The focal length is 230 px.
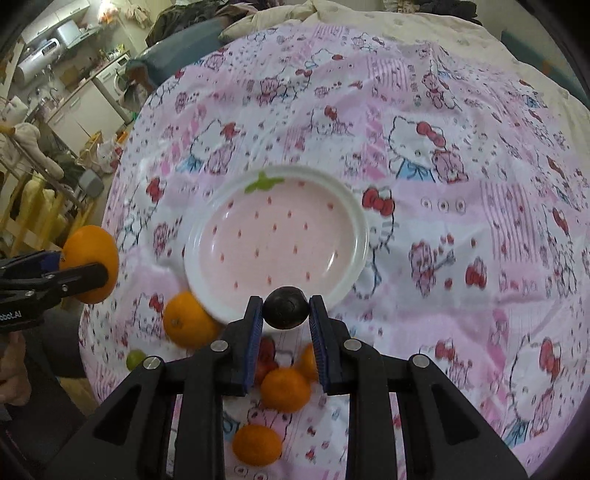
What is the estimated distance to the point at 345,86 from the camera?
1.047 feet

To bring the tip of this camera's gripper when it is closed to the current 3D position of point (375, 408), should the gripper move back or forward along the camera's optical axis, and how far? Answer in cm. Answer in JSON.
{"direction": "back", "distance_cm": 8.1}

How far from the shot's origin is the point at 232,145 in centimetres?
32.6

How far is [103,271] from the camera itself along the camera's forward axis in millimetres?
126

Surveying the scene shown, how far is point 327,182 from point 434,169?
0.145m

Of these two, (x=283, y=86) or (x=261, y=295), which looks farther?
(x=283, y=86)

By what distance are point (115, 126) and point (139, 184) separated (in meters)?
2.463

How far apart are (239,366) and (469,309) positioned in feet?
0.732

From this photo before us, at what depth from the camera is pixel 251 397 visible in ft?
0.610

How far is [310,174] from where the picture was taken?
0.874 ft

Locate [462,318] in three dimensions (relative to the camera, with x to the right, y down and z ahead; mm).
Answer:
(176, 73, 167)

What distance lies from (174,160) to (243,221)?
190 mm

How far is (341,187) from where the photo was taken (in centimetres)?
24.6

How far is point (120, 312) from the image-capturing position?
0.242 metres

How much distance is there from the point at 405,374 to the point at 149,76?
2.066 feet

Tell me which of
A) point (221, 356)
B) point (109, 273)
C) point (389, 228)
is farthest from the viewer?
point (389, 228)

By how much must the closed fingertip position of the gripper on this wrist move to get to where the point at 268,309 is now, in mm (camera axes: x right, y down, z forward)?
(-10, -2, -11)

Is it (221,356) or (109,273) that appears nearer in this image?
(221,356)

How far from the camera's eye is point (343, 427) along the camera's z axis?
14.9cm

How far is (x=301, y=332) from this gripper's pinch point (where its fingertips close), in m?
0.092

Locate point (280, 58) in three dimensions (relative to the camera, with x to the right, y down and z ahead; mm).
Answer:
(-11, -421, 386)

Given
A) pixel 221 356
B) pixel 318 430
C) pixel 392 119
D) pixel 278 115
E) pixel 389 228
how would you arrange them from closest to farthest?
pixel 221 356
pixel 318 430
pixel 389 228
pixel 392 119
pixel 278 115

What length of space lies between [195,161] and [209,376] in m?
0.341

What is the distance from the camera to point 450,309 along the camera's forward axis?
0.176 metres

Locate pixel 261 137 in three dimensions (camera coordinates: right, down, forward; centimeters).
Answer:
(-3.6, -16.3, 31.6)

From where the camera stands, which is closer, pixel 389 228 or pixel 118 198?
pixel 389 228

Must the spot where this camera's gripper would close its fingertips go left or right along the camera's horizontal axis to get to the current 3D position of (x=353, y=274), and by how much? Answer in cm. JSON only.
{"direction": "right", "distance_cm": 5.9}
